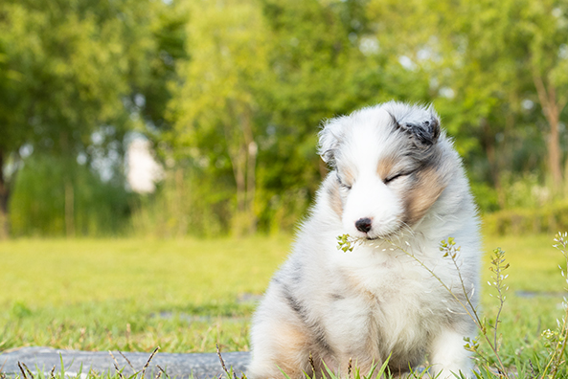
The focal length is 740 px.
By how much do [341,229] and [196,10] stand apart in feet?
58.5

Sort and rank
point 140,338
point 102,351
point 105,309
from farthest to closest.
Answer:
point 105,309 → point 140,338 → point 102,351

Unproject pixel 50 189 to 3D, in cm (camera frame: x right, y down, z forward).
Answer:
(-696, 4, 2357)

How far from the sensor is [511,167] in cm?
2209

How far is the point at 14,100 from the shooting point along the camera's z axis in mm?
24245

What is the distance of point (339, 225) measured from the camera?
2643mm

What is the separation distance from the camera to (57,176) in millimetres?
23738

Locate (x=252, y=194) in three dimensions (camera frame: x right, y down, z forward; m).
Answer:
(-0.70, 0.13, 17.54)

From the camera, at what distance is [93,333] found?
4.61 meters

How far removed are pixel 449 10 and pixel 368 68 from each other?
619cm

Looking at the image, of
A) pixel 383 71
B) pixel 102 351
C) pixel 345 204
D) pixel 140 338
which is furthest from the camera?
pixel 383 71

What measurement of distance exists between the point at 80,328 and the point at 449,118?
11671 millimetres

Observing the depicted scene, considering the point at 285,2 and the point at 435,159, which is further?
the point at 285,2

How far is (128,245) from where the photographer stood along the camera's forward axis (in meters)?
16.2

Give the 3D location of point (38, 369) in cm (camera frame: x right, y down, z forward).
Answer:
(-91, 68, 291)

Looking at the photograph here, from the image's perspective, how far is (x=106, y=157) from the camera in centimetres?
2672

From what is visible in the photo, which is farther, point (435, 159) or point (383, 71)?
point (383, 71)

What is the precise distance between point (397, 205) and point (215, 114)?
15.3 m

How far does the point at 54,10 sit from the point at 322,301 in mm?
23853

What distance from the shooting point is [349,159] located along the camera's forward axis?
259 cm

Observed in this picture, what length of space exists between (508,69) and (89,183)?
12.9m

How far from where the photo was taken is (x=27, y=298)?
7399mm
